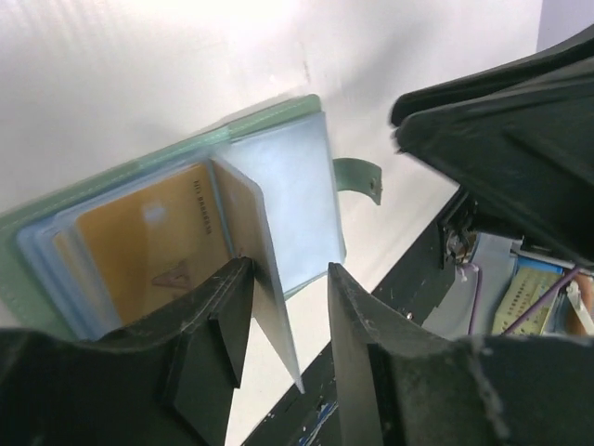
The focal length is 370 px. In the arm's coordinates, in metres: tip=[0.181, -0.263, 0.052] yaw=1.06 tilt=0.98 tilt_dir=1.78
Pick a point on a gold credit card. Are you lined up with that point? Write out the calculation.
Gold credit card: pixel (155, 243)
Going straight down, the gripper lands at: (233, 239)
Offset right in the picture ≈ -0.036 m
Offset up in the picture ≈ 0.006 m
Picture right, in the arm's axes = (cos(yaw), sin(yaw)) = (cos(1.06), sin(1.06)) = (0.489, 0.872)
Picture up, in the arm's axes = (-sin(yaw), cos(yaw)) = (-0.872, 0.489)
Move = offset right × picture right + offset up × picture up = -0.036 × (0.489, 0.872) + 0.006 × (-0.872, 0.489) = (-0.023, -0.028) m
Target = tip + move = (0.181, -0.263) + (-0.023, -0.028) = (0.158, -0.291) m
Length of the move = √((-0.023)² + (-0.028)²) = 0.036 m
Lined up (within 0.02 m)? 0.036 ≥ 0.02, so no
